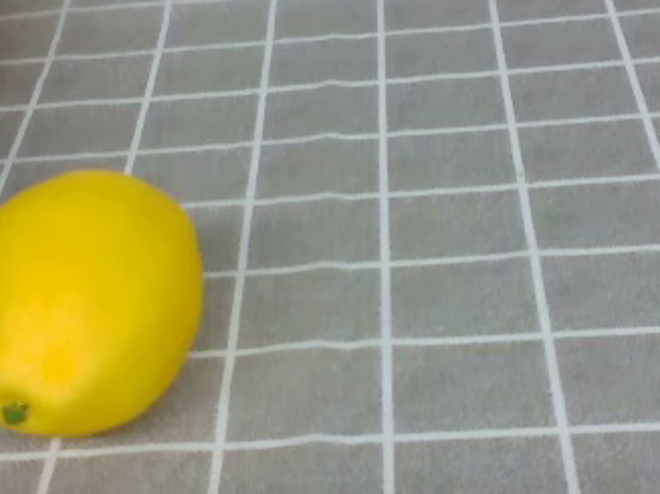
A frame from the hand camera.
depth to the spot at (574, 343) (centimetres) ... 39.5
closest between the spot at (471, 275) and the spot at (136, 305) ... spot at (136, 305)
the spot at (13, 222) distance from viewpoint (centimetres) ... 35.2
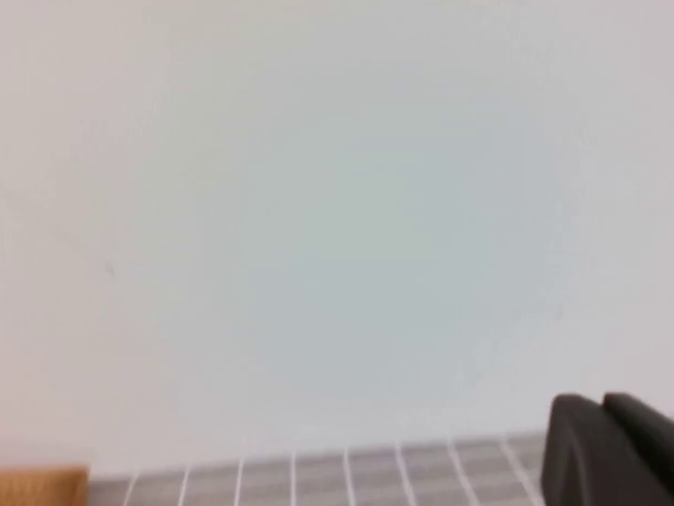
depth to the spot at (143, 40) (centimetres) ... 49.1
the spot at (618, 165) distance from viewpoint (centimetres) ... 55.0
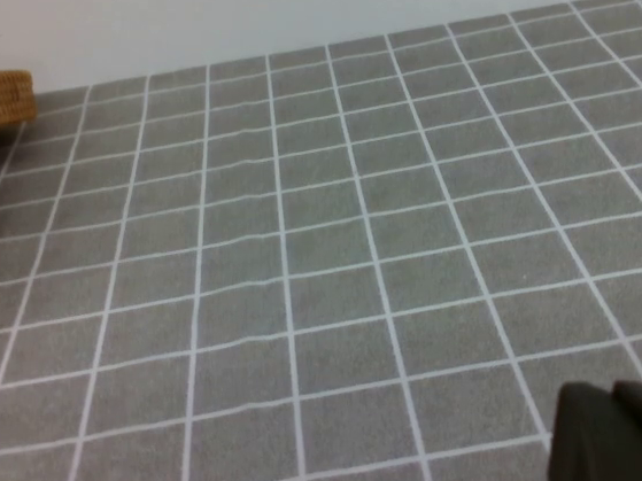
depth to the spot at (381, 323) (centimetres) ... 36.4
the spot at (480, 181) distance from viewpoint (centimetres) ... 44.2
